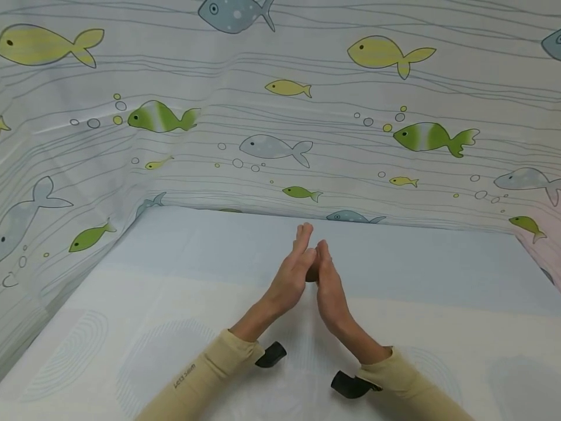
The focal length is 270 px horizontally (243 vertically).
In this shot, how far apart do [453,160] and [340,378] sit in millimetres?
537

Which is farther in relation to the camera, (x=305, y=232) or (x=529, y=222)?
(x=529, y=222)

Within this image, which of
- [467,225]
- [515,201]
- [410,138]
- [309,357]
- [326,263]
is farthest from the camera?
[467,225]

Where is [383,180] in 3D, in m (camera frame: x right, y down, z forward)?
(0.248, -0.081, 0.647)

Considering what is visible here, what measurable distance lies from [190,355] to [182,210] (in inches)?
17.03

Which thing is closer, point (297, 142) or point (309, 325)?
point (309, 325)

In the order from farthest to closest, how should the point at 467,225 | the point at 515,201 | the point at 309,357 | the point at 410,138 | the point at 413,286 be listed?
the point at 413,286, the point at 467,225, the point at 515,201, the point at 410,138, the point at 309,357

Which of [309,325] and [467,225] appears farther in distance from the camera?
[467,225]

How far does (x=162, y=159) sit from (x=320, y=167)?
1.204 ft

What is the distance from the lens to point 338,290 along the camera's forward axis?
1.294 ft

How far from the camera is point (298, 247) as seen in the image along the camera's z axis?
0.42m

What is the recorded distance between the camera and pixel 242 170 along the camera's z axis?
2.259 feet

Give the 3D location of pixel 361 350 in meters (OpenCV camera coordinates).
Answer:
(0.110, 0.212, 0.367)

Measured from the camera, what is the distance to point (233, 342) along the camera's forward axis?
36.0 cm

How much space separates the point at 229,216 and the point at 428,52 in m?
0.60

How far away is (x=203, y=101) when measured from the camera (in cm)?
57.0

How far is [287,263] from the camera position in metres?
0.41

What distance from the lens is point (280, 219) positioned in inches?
30.38

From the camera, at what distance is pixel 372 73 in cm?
49.9

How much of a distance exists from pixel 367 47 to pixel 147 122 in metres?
0.46

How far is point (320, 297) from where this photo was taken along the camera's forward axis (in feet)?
1.25

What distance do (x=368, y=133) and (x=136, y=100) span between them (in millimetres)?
472

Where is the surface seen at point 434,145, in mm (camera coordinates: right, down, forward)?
(336, -157, 575)
